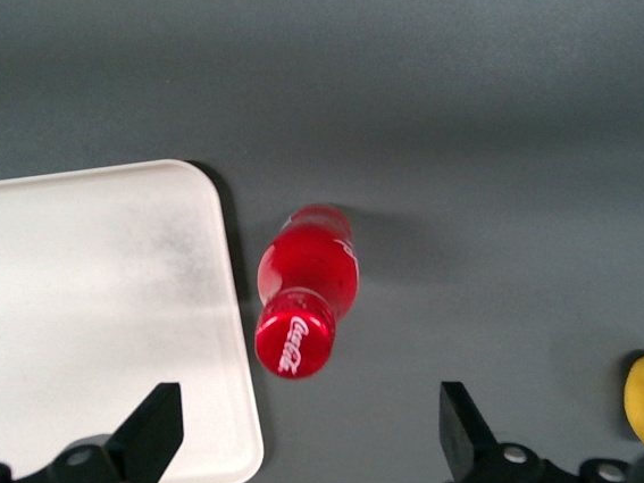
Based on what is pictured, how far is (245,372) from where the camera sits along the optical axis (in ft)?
1.124

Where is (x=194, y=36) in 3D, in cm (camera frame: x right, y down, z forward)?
(-8.5, -13.8, 29.5)

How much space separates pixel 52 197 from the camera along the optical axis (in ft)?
1.038

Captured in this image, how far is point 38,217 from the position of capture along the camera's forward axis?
0.320m

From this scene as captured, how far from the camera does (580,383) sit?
0.348 metres

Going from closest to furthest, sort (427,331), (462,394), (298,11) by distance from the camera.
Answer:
(462,394)
(298,11)
(427,331)

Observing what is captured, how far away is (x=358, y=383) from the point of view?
34.8 cm

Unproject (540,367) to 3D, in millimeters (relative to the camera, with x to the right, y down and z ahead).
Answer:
(175, 101, 345)

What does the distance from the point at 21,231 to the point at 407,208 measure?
0.282 metres

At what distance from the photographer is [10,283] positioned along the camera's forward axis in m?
0.330

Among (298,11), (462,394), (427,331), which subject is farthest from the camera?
(427,331)

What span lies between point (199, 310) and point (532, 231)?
25.7cm

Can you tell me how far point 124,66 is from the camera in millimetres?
298

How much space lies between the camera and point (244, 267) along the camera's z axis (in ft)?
1.076

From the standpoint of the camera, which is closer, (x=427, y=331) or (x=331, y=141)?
(x=331, y=141)

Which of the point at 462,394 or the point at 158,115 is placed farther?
the point at 158,115

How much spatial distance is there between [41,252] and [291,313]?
26.6cm

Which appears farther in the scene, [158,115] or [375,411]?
[375,411]

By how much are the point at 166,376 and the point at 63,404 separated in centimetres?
8.7

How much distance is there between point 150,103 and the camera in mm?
304

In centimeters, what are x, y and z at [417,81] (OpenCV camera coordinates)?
(6.6, -11.1, 30.0)

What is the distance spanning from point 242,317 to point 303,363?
197mm

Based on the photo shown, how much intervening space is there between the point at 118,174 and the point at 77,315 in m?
0.114
